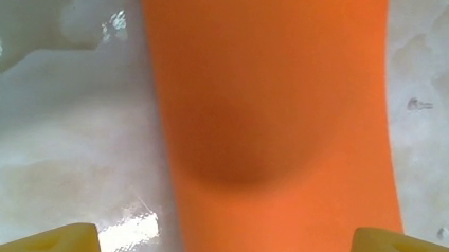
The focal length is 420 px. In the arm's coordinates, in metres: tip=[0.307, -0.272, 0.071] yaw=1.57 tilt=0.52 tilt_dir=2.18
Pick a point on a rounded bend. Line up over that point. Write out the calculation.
Rounded bend: at (262, 102)
Spot straight below the gripper: (157, 168)
Offset right in the picture ≈ 0.034 m
Offset up in the picture ≈ 0.023 m
Picture right, in the arm's axes = (cos(yaw), sin(yaw)) = (cos(1.57), sin(1.57)) = (0.001, 1.000)
Picture up, in the arm's axes = (-sin(yaw), cos(yaw)) = (-1.000, 0.001)
Move = offset right · picture right + offset up · picture up = 0.034 · (0.001, 1.000) + 0.023 · (-1.000, 0.001) = (-0.023, 0.034) m
Target = tip + move = (0.307, -0.272) + (-0.023, 0.034) = (0.284, -0.238) m
Distance to move = √((-0.023)² + 0.034²) = 0.041 m
Already lined up (within 0.02 m)? 0.041 ≥ 0.02, so no
